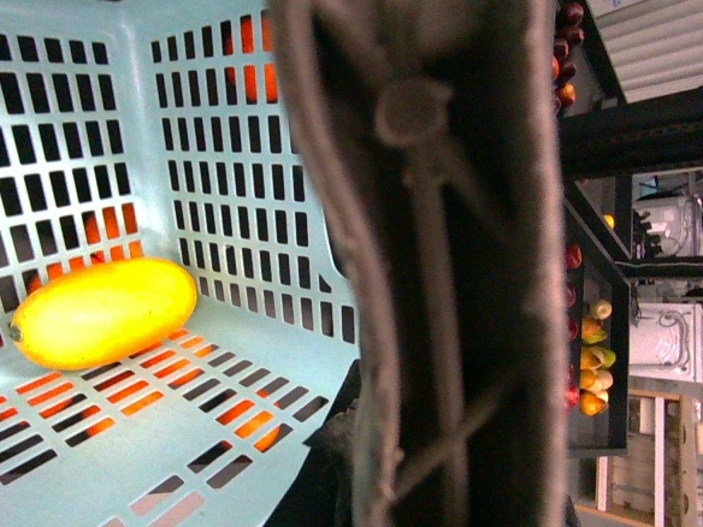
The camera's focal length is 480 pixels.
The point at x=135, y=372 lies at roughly 0.28 meters from the camera.
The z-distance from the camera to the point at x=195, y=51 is 0.27 meters.
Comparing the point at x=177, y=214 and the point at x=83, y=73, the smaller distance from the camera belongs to the point at x=83, y=73.
